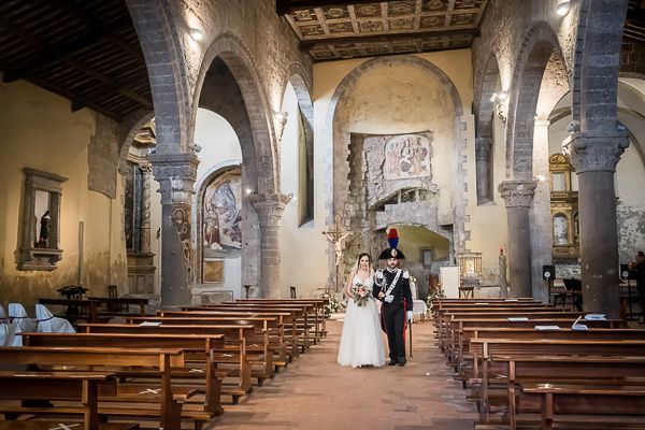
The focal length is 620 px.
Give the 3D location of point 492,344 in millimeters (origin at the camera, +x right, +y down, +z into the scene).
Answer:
(1555, 1182, 5676)

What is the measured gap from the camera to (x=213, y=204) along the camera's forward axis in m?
24.7

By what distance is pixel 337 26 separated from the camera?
19062 mm

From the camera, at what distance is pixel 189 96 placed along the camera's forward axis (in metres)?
10.9

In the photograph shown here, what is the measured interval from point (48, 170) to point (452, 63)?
12999 mm

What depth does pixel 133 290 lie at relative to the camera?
75.7ft

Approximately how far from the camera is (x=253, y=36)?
1495 centimetres

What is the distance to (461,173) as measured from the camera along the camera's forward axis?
20.5 m

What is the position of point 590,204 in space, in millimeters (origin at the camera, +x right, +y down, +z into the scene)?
(4095, -156, 9492)

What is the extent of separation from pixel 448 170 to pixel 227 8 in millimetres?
11258

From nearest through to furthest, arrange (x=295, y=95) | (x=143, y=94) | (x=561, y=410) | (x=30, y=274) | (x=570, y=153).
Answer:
(x=561, y=410) < (x=570, y=153) < (x=30, y=274) < (x=143, y=94) < (x=295, y=95)

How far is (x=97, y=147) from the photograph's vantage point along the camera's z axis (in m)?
18.1

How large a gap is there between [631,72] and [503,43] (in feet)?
12.6

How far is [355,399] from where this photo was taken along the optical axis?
22.0ft

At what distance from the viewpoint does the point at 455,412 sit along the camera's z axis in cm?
614

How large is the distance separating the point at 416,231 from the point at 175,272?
15.7m

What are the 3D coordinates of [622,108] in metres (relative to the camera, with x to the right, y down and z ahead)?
(10.56, -3.76, 21.84)

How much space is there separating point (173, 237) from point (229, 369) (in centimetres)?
315

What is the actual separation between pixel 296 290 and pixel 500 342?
51.6ft

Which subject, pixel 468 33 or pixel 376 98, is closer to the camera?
pixel 468 33

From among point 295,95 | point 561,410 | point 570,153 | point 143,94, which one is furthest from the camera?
point 295,95

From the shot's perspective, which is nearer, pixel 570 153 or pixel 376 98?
pixel 570 153

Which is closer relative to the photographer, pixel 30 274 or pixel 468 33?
pixel 30 274
